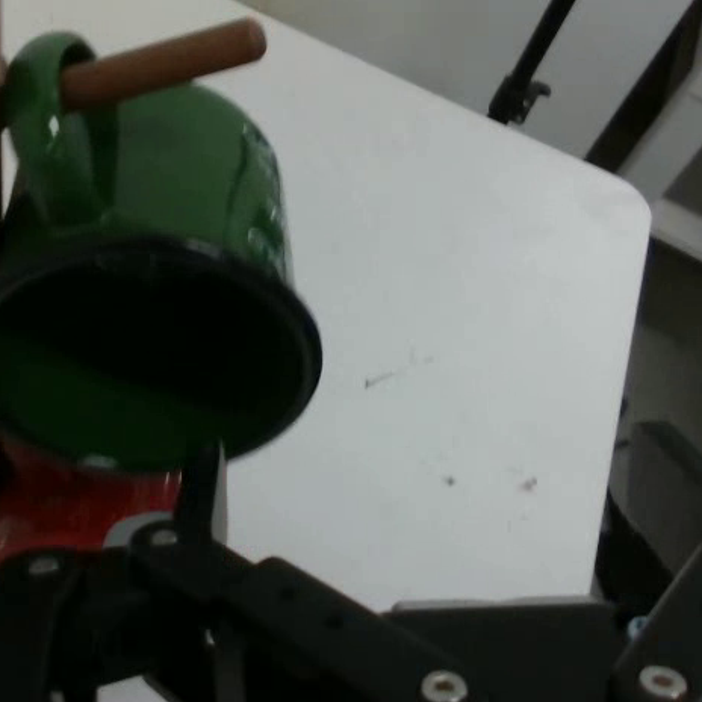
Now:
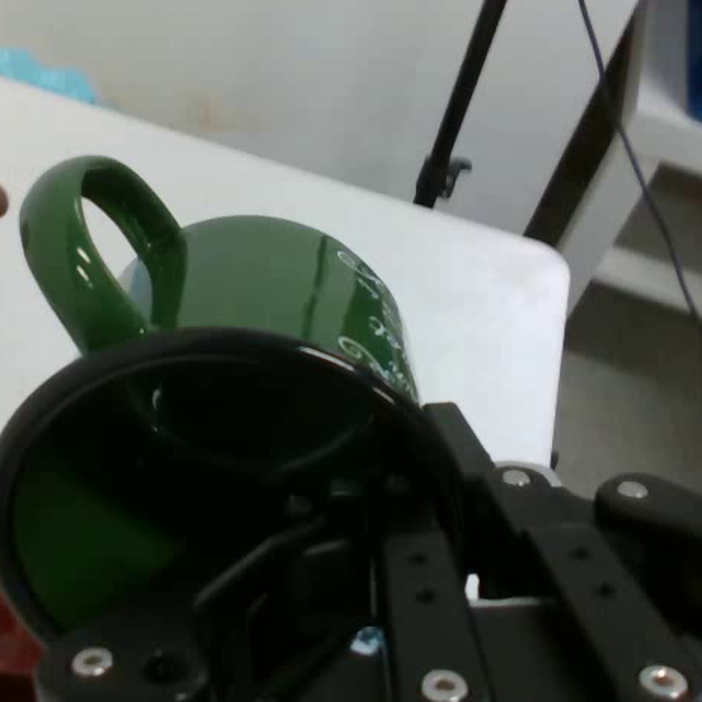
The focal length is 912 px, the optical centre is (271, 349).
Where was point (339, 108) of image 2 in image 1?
[404, 19]
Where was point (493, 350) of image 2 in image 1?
[573, 285]
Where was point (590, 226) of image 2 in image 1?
[643, 173]
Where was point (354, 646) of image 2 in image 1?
on the gripper
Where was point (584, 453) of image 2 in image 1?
hidden
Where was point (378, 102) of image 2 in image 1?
[446, 18]
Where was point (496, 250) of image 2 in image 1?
[581, 183]
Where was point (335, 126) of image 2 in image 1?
[396, 38]
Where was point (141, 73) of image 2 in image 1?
out of view
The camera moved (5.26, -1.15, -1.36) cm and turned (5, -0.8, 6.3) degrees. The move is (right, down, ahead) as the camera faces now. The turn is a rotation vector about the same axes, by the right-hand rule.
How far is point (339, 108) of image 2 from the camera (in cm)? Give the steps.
Same point in image 1: (404, 19)
Lens distortion: small
Corrected for the turn = (404, 19) rotated by (-5, 0.8, -6.3) degrees = (381, 93)
Parallax in x = 381 - 339 = 42 px
Pixels from centre = 381 - 271 = 110 px
Depth = (focal length * move right - pixels from centre * move ahead) / parallax = (912 * 5.26 - 110 * (-1.36)) / 42 = (4797.12 - (-149.6)) / 42 = 4946.72 / 42 = 117.8 cm
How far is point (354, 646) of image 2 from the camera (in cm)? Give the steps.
Same point in image 1: it moves with the camera, so can't triangulate
Depth by eye ~ 11.2 cm
